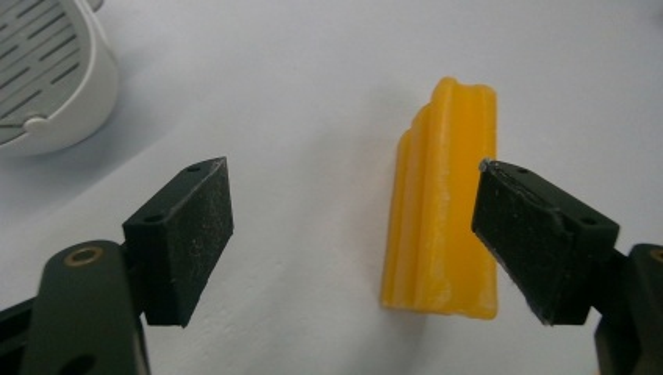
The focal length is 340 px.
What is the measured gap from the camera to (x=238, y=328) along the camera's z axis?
17.8cm

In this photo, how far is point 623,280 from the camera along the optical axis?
6.6cm

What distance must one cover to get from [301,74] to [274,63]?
20mm

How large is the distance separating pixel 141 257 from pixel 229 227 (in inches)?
1.31

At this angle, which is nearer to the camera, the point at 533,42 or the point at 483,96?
the point at 483,96

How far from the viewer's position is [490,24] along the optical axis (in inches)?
10.60

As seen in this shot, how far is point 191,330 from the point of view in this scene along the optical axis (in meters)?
0.175

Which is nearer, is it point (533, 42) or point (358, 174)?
point (358, 174)

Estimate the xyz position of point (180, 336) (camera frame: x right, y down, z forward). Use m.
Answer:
(-0.078, 0.077, 0.174)

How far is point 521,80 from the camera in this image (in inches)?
10.03

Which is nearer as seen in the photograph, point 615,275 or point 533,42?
point 615,275

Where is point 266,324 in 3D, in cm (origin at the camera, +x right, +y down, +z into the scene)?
(-3.5, 7.3, 18.0)

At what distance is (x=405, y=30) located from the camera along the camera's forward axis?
0.848ft

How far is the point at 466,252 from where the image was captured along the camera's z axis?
13.5 centimetres

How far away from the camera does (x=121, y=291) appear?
61mm

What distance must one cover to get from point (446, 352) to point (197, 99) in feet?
0.701

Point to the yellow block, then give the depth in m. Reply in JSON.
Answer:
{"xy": [444, 211], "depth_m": 0.140}

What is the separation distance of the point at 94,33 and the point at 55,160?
0.270 ft
